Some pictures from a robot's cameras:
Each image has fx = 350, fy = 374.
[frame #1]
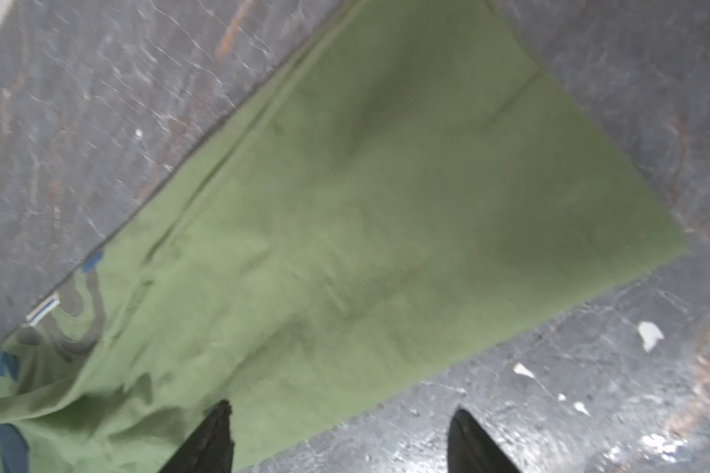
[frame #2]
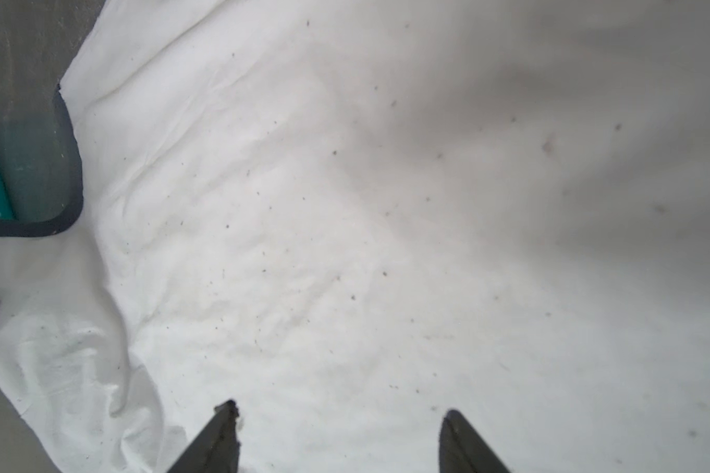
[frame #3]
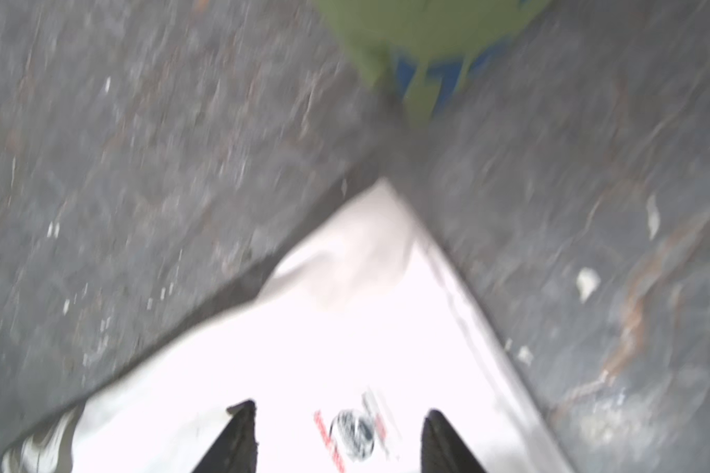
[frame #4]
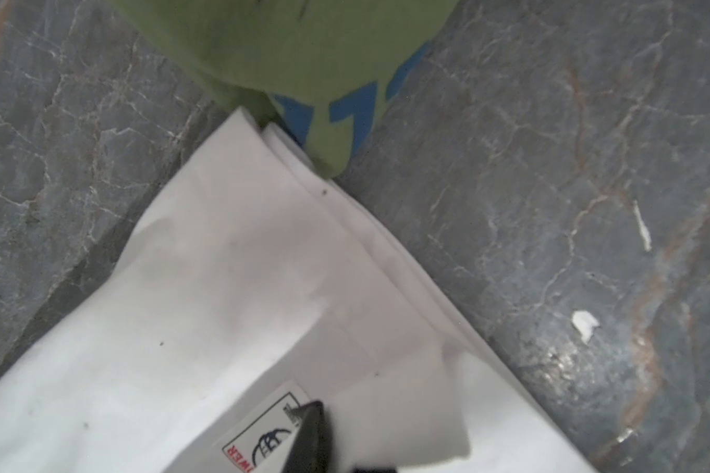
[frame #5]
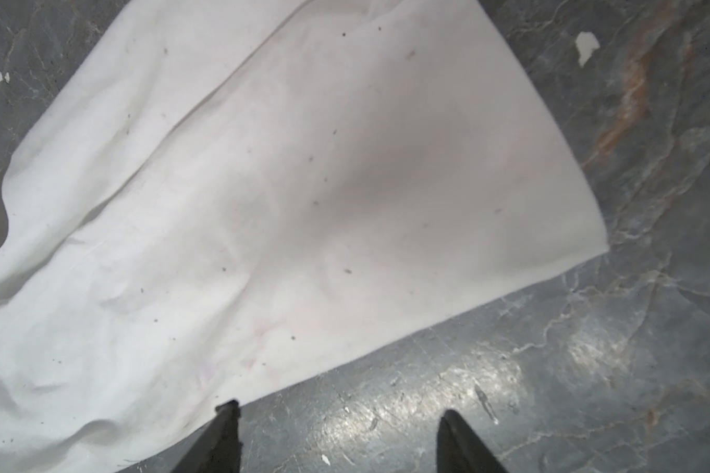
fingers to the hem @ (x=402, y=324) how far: Distance is 0.075 m.
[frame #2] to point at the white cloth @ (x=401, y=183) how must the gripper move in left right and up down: You'd go 0.023 m right and 0.034 m up.
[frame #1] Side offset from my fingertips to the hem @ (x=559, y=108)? For the hem @ (x=559, y=108): 0.084 m right.
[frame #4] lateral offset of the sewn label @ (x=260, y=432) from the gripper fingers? Approximately 0.033 m left.
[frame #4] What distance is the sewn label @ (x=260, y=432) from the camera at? I'd say 0.129 m.
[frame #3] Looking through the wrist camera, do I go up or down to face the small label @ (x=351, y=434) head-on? Down in the wrist-cam view.
